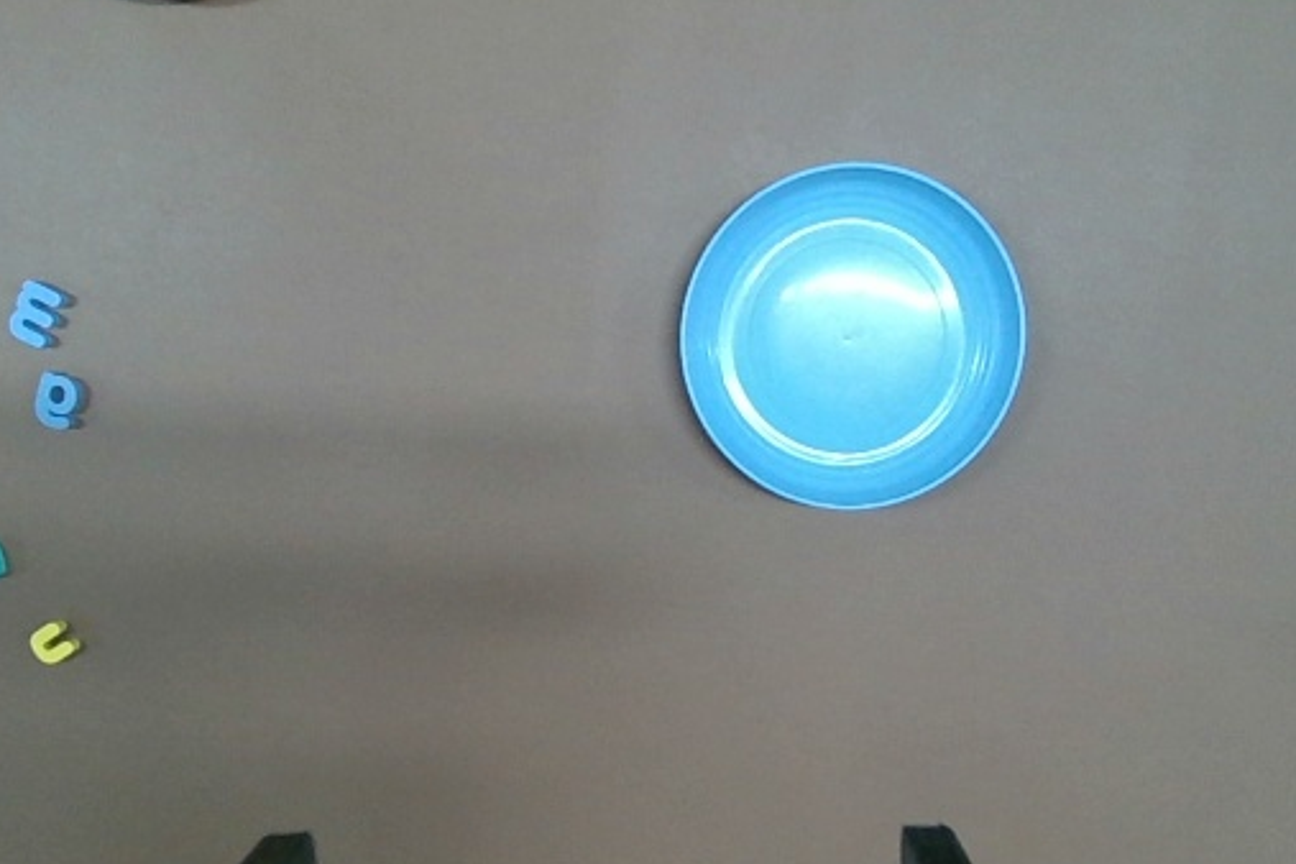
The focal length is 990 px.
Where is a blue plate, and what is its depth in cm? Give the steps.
Location: (852, 343)
Edges: (852, 164), (852, 507)
Size in pixels = 507 - 164 = 343 px
Actual size ≈ 19.4 cm
Distance = focal length × actual size / size in pixels = 990 × 19.4 / 343 = 56.0 cm
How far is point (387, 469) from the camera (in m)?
0.607
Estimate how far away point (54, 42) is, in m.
0.570
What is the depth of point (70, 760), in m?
0.644
